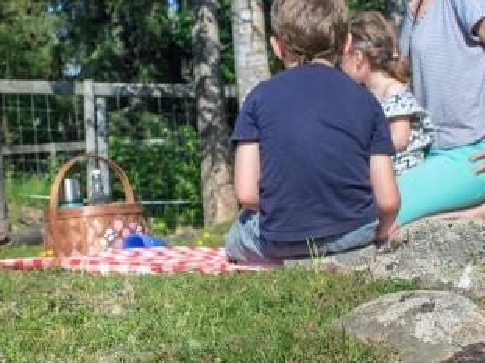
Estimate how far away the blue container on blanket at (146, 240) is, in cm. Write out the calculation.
Opposite edges: (121, 245), (166, 243)
Actual span ≈ 30.1 cm
Span in pixels = √((166 − 121)² + (245 − 243)²) = 45 px
Focal length ≈ 990 px
Depth = focal length × actual span / span in pixels = 990 × 30.1 / 45 = 662.2 cm
